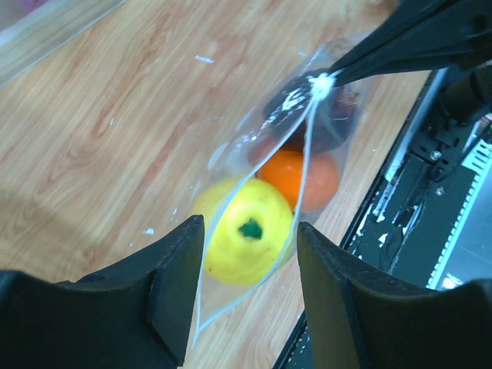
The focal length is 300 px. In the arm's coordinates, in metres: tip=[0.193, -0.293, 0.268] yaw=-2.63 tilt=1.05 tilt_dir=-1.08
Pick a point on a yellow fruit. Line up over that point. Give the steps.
Yellow fruit: pixel (250, 236)
Spot straight below the gripper: (247, 228)
Gap right in the image: about 0.002 m
Gap up in the image: about -0.005 m
Image right, in the arm's axes = (cos(yaw), sin(yaw)) = (cos(-2.63), sin(-2.63)) = (-0.872, -0.490)
Image up, in the arm's axes = (-sin(yaw), cos(yaw)) = (0.490, -0.872)
Move = gap right * image right + gap up * image up = 0.002 * (-0.872, -0.490) + (-0.005) * (0.490, -0.872) = (-0.004, 0.003) m
Target = tip + move = (0.193, -0.293) + (-0.004, 0.003) = (0.189, -0.290) m
Distance to move = sqrt((-0.004)^2 + 0.003^2) = 0.005 m
Lined up before moving (within 0.02 m)? 0.005 < 0.02, so yes
